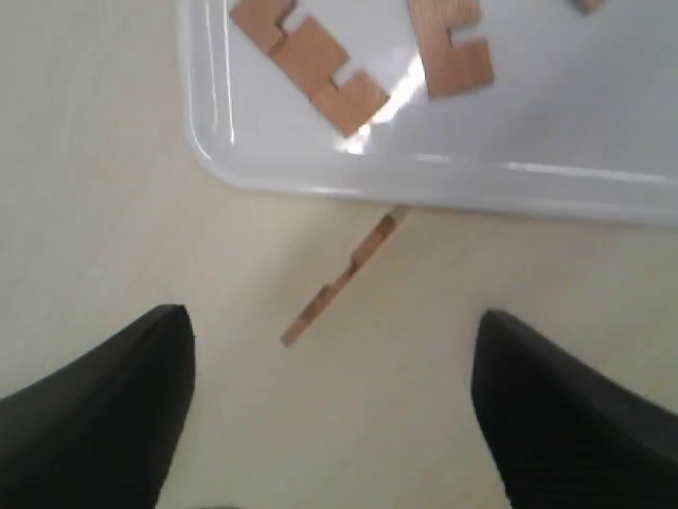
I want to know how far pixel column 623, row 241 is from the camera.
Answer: 8.2 in
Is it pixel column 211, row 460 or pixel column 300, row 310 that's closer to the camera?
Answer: pixel column 300, row 310
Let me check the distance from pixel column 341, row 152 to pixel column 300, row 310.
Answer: 3.3 in
